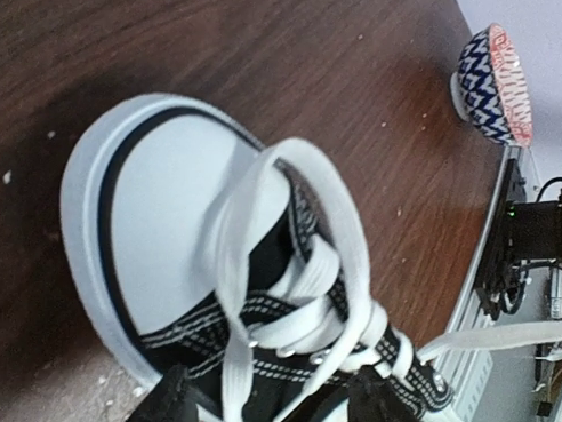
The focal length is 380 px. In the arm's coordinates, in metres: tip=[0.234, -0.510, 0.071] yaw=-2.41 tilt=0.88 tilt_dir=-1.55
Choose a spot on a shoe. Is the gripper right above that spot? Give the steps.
Shoe: at (209, 270)
Spot straight below the gripper: (233, 367)
Error right in the image ≈ -0.009 m
Error up in the image ≈ 0.031 m
Image right, in the arm's axes = (cos(yaw), sin(yaw)) = (cos(-2.41), sin(-2.41)) = (-0.744, -0.668)
Image up, in the arm's axes = (-sin(yaw), cos(yaw)) = (0.668, -0.744)
Move = error right × image right + error up × image up = -0.009 × (-0.744, -0.668) + 0.031 × (0.668, -0.744) = (0.027, -0.017) m
New position = tip + move = (0.234, -0.510) + (0.027, -0.017) = (0.261, -0.527) m
Distance to move = √(0.027² + (-0.017)²) = 0.032 m
Lined up (within 0.02 m)? 0.032 ≥ 0.02, so no
